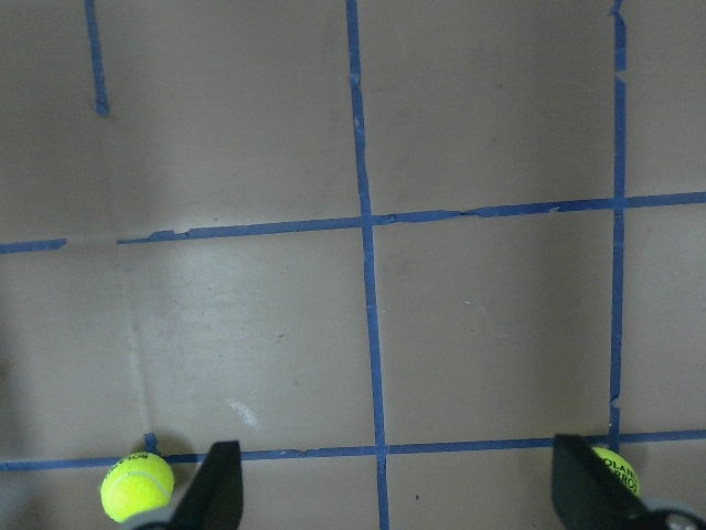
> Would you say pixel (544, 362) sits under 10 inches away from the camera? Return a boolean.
false
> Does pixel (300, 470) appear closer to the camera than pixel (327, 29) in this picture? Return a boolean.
false
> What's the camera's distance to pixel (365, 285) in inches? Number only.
19.8
